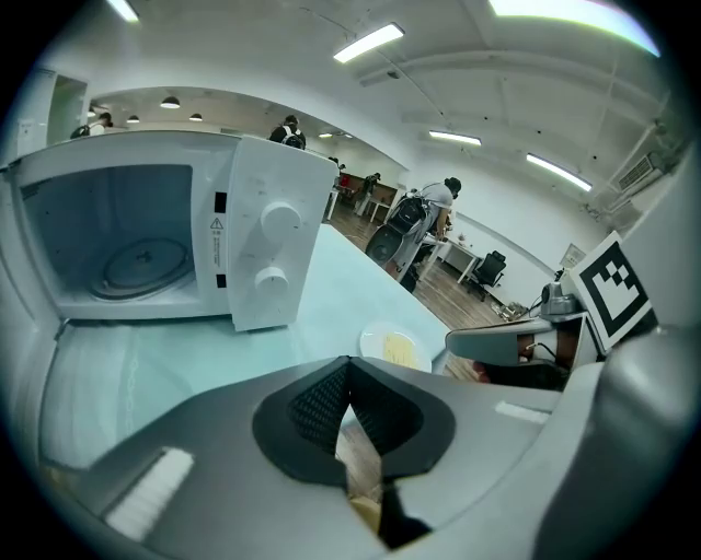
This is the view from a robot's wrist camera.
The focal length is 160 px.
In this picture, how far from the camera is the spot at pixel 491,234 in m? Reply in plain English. Relative to the camera, the spot at pixel 491,234 sits at a depth of 3.42 m.
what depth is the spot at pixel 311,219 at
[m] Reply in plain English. In camera coordinates, the spot at pixel 311,219 has a depth of 0.17 m.
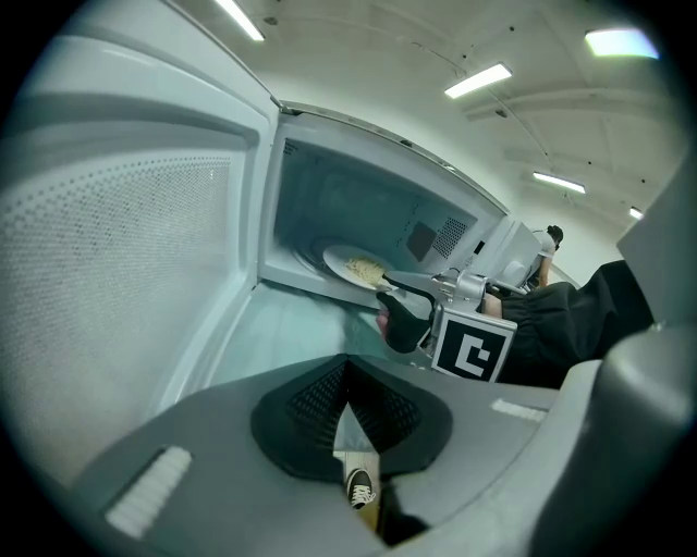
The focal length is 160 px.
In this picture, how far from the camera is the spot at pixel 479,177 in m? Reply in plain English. Relative to the camera, the spot at pixel 479,177 sits at a depth of 3.16 m.
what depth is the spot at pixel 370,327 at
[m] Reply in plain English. In camera coordinates, the spot at pixel 370,327 has a depth of 0.27 m.
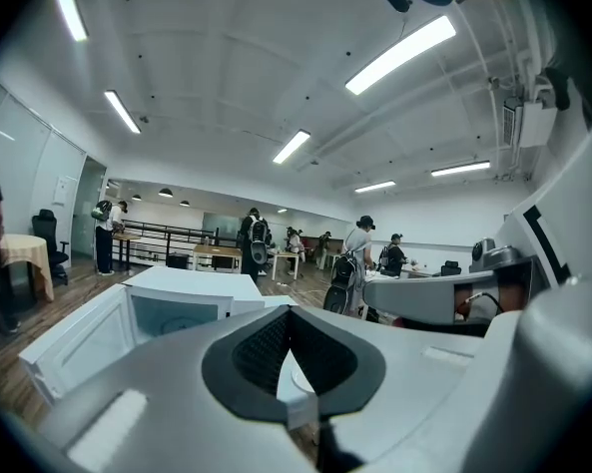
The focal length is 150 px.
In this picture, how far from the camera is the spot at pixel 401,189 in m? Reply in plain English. Relative to the camera, the spot at pixel 401,189 sits at a depth of 3.99 m.
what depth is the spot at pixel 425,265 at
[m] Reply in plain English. In camera coordinates, the spot at pixel 425,265 has a depth of 3.57 m.
